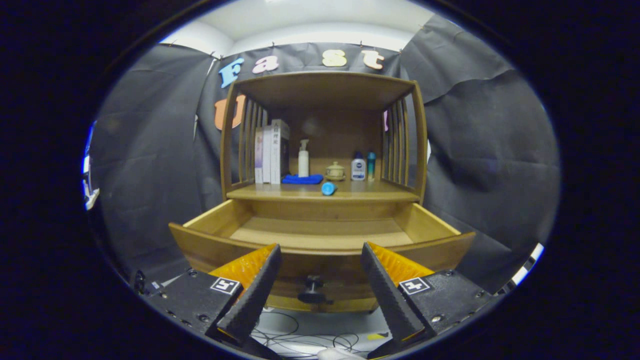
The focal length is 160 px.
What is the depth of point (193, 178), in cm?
92.0
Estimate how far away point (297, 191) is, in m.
0.461
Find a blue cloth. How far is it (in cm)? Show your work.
Position in the image: (314, 179)
Opposite edges: (283, 179), (323, 179)
Size in pixels = 323 - 283 = 40 px
Real size ≈ 15.1 cm
Distance from the camera = focal length * real size / size in pixels = 160 * 15.1 / 40 = 60.4 cm
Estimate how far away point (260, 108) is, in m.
0.578
